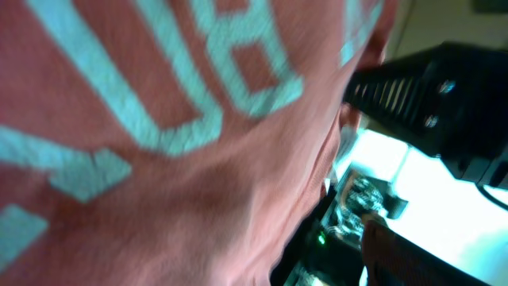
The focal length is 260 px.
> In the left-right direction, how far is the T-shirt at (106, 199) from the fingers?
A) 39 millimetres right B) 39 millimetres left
B
